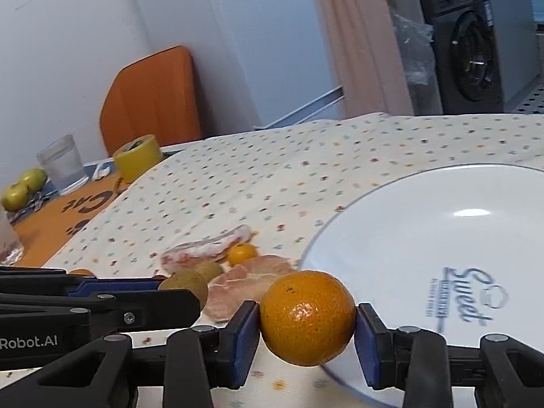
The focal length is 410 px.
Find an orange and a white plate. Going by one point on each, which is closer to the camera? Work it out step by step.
Orange: pixel (308, 312), depth ≈ 12.6 cm
White plate: pixel (471, 251), depth ≈ 25.8 cm
Compare the depths: 12.6 < 25.8
Closer: orange
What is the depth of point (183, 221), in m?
0.430
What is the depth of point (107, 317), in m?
0.137
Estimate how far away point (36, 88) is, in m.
1.091
